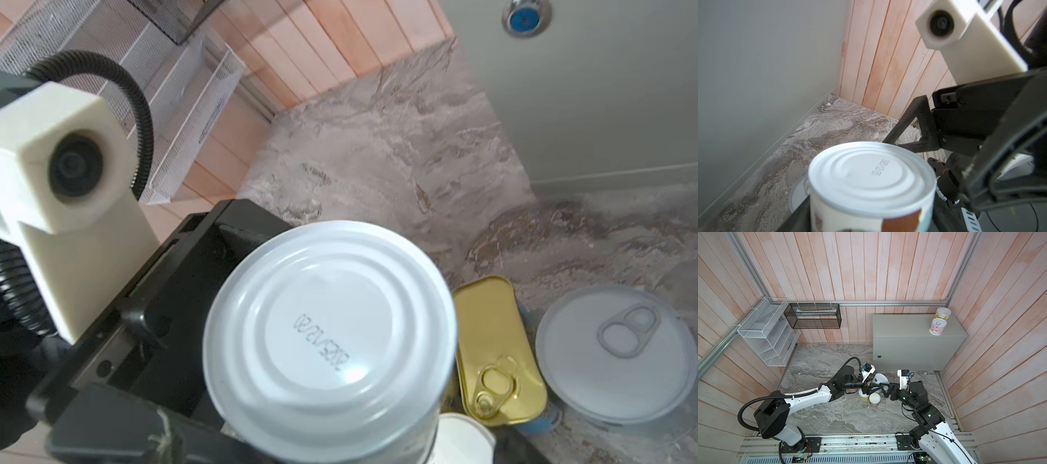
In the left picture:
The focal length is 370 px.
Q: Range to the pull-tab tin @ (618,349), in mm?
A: roughly 210 mm
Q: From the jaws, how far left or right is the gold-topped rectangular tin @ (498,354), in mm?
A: right 118 mm
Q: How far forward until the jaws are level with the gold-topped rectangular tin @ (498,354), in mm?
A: roughly 137 mm
